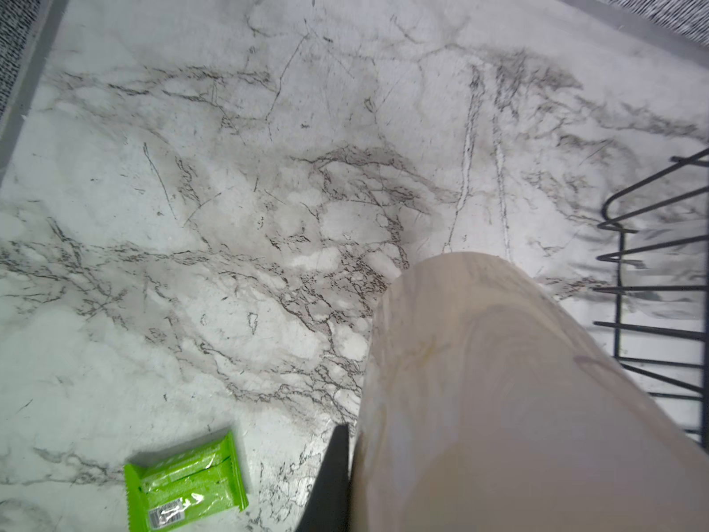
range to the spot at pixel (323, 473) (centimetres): 7
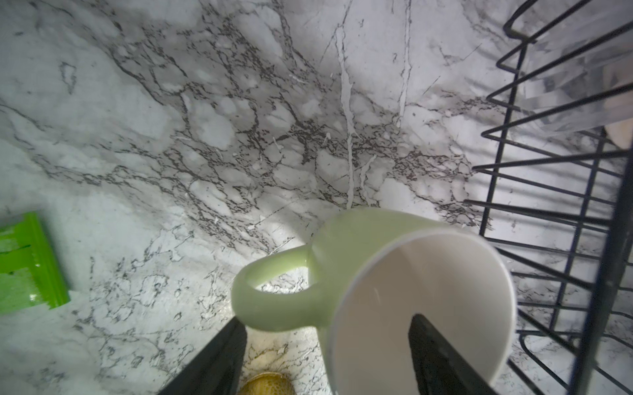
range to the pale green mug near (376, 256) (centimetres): 7
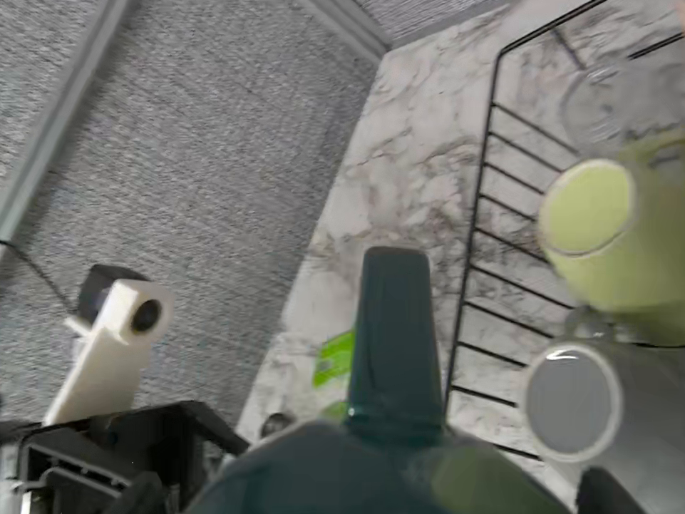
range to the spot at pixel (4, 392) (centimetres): 66
